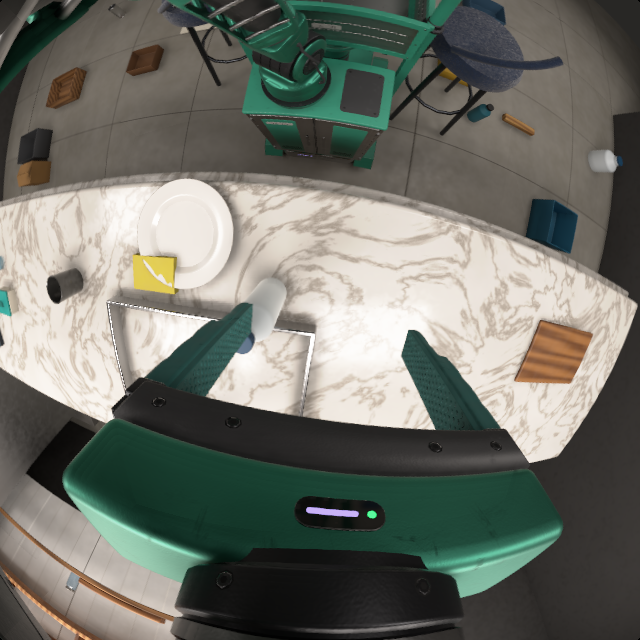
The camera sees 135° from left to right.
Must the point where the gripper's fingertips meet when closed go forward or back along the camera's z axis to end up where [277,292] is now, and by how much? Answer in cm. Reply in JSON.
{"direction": "forward", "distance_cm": 32.6}

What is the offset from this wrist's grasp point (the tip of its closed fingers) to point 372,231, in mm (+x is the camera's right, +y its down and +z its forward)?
(107, -200, 353)

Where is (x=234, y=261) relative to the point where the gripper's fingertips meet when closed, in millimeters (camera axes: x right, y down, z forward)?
(-202, -141, 380)

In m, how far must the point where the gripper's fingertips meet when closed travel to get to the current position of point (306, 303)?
0.423

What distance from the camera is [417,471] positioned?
0.197ft

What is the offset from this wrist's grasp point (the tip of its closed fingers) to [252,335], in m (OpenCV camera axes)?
(-0.105, 0.014, 0.177)

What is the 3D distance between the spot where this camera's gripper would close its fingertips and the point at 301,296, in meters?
0.419

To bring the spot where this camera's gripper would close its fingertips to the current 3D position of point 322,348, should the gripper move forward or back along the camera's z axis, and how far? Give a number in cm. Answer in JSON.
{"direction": "forward", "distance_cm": 46.3}

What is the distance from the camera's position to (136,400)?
0.215ft

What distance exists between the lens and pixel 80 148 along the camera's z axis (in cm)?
113.6

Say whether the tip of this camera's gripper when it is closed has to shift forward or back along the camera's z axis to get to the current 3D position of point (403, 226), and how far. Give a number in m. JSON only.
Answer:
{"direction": "forward", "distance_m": 0.347}

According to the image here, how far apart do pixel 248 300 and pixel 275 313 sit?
53 mm

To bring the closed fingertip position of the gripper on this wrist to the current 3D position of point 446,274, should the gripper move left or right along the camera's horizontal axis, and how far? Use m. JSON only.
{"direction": "right", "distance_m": 0.295}

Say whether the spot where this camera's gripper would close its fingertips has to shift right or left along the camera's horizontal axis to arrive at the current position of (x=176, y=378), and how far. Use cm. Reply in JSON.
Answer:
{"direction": "left", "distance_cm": 6.5}

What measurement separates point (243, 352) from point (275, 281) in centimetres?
23.7

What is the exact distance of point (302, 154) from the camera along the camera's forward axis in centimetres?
112.8

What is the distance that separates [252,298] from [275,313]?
4.8 cm

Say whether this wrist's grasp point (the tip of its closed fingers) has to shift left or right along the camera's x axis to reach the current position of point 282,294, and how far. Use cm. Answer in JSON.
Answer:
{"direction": "left", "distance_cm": 8.5}

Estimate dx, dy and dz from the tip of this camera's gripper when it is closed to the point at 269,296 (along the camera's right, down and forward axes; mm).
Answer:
(-99, -51, 280)

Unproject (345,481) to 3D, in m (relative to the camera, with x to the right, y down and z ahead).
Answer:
(0.006, 0.037, 0.055)
